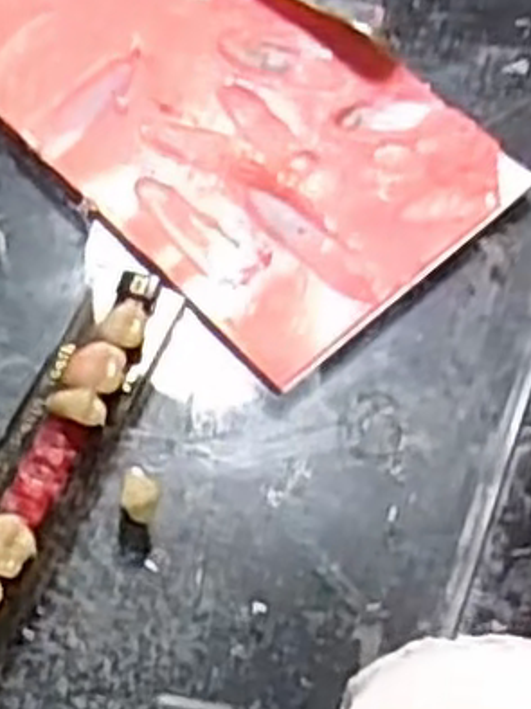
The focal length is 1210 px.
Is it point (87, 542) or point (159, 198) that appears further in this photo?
point (159, 198)

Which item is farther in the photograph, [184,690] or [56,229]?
[56,229]

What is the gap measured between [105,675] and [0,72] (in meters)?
0.13

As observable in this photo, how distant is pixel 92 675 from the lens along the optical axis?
0.710ft

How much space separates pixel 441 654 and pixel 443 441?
0.270 feet

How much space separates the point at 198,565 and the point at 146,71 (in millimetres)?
112

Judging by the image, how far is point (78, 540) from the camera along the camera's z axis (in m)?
0.23

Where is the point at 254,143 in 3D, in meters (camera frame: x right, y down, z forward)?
(-0.003, -0.045, 0.263)

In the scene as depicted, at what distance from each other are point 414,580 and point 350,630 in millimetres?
16

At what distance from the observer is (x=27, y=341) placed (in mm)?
241

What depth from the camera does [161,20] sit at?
0.28m

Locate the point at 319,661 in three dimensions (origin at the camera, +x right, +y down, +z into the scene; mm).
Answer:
(10, 55, 218)

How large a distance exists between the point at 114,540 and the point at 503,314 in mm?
92

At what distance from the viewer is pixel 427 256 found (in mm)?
254

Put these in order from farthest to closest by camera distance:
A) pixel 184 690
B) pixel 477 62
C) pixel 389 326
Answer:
pixel 477 62 → pixel 389 326 → pixel 184 690

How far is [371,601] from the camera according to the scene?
22.4cm

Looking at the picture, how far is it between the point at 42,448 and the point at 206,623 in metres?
0.04

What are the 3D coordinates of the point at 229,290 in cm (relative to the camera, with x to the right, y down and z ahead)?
(-0.7, -1.3, 24.5)

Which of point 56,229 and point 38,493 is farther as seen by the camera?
point 56,229

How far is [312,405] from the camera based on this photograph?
24.0cm

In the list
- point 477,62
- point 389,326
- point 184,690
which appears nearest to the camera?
point 184,690

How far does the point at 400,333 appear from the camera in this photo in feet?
0.81

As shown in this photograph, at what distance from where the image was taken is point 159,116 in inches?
10.40
